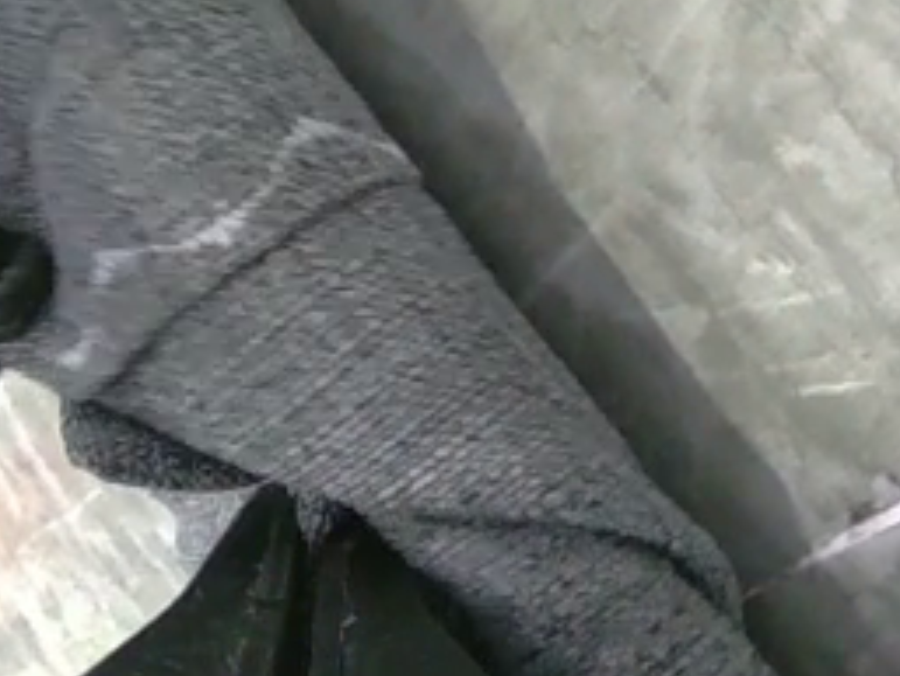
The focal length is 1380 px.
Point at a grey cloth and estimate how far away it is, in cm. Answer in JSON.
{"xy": [274, 302], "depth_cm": 12.4}
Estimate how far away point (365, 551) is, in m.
0.120
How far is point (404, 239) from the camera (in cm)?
12.8
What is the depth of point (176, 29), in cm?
12.6
